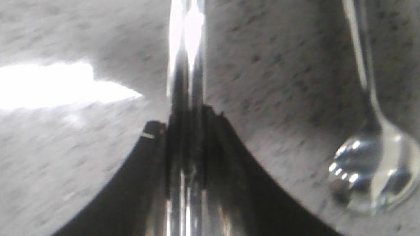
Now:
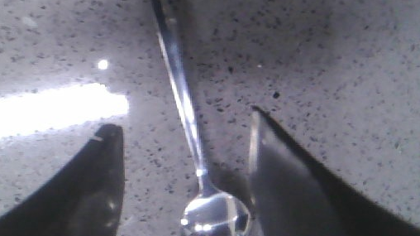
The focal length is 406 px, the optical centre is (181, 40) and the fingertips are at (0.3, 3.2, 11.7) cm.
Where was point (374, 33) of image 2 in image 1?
out of view
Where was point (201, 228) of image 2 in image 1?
[347, 177]
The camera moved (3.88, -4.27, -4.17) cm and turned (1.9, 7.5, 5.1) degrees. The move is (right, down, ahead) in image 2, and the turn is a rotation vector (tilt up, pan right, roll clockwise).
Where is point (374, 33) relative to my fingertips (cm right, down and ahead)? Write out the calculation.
In image 1: out of view, so can't triangulate
Depth by eye ≈ 20.4 cm
Right of the camera = (x − centre x) × depth / focal length = (374 − 181) × 20.4 / 406 = 9.7 cm
Down from the camera = (y − centre y) × depth / focal length = (33 − 40) × 20.4 / 406 = -0.4 cm
Offset = (right, down, depth) − fingertips = (9.7, -0.4, 20.4) − (0.3, 3.2, 11.7) = (9.4, -3.6, 8.7) cm
Between the fingers? no
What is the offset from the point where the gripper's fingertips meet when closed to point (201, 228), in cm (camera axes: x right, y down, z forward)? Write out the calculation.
In image 1: (347, 177)
Lens distortion: small
With the camera's turn undone = (347, 177) rotated by (-1.9, -7.5, -5.1) degrees = (301, 173)
Disparity in x = 301 − 201 = 100 px
Pixels from centre = 301 − 181 = 120 px
Depth = (focal length × move right − pixels from centre × move ahead) / disparity = (406 × 3.88 − 120 × (-4.17)) / 100 = (1575.28 − (-500.4)) / 100 = 2075.68 / 100 = 20.8 cm
Right of the camera = (x − centre x) × depth / focal length = (201 − 181) × 20.8 / 406 = 1.0 cm
Down from the camera = (y − centre y) × depth / focal length = (228 − 40) × 20.8 / 406 = 9.6 cm
Offset = (right, down, depth) − fingertips = (1.0, 9.6, 20.8) − (0.3, 3.2, 11.7) = (0.7, 6.4, 9.1) cm
Between the fingers? no
